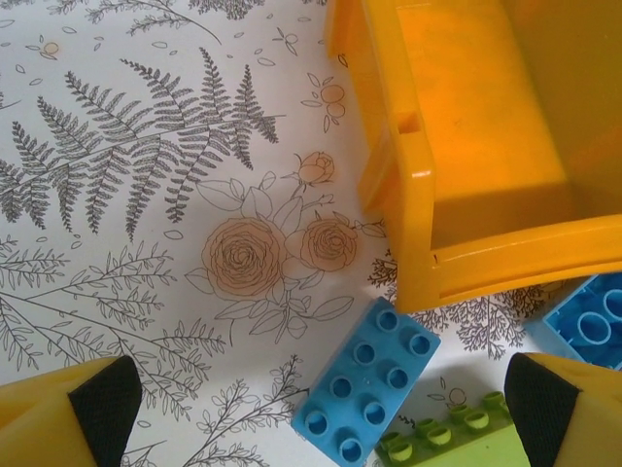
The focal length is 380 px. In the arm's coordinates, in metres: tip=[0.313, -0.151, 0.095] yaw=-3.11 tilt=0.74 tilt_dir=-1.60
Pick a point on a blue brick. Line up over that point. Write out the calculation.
Blue brick: at (368, 390)
Spot straight below the gripper: (311, 360)
Gap right in the picture ≈ 0.023 m
Gap up in the picture ≈ -0.011 m
Picture right, in the arm's axes = (cos(yaw), sin(yaw)) = (cos(-3.11), sin(-3.11)) = (-1.000, -0.032)
Picture up, in the arm's axes = (-sin(yaw), cos(yaw)) = (0.032, -1.000)
Move = gap right × picture right + gap up × picture up = 0.023 × (-1.000, -0.032) + (-0.011) × (0.032, -1.000) = (-0.023, 0.010) m
Goal = tip + move = (0.313, -0.151) + (-0.023, 0.010) = (0.290, -0.141) m
Distance to move = √((-0.023)² + 0.010²) = 0.025 m
Already lined up (within 0.02 m)? 0.025 ≥ 0.02, so no
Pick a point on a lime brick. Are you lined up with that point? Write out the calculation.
Lime brick: at (452, 441)
Spot straight below the gripper: (311, 360)
Gap right in the picture ≈ 0.052 m
Gap up in the picture ≈ -0.029 m
Picture right, in the arm's axes = (cos(yaw), sin(yaw)) = (cos(-3.11), sin(-3.11)) = (-1.000, -0.032)
Picture up, in the arm's axes = (-sin(yaw), cos(yaw)) = (0.032, -1.000)
Move = gap right × picture right + gap up × picture up = 0.052 × (-1.000, -0.032) + (-0.029) × (0.032, -1.000) = (-0.053, 0.027) m
Goal = tip + move = (0.313, -0.151) + (-0.053, 0.027) = (0.260, -0.124) m
Distance to move = √((-0.053)² + 0.027²) = 0.059 m
Lined up (within 0.02 m)? 0.059 ≥ 0.02, so no
